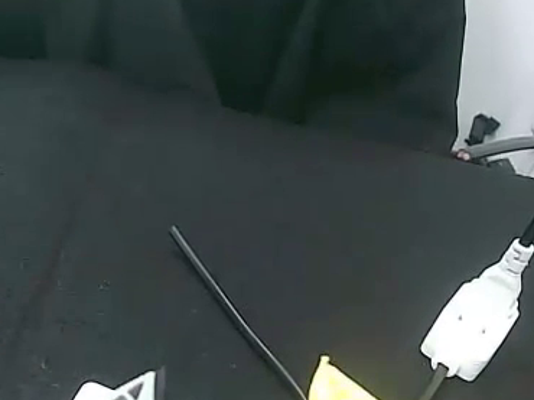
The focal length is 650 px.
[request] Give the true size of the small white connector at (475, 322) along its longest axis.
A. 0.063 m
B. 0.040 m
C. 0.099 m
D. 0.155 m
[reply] A. 0.063 m
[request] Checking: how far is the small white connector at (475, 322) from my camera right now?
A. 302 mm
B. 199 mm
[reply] A. 302 mm
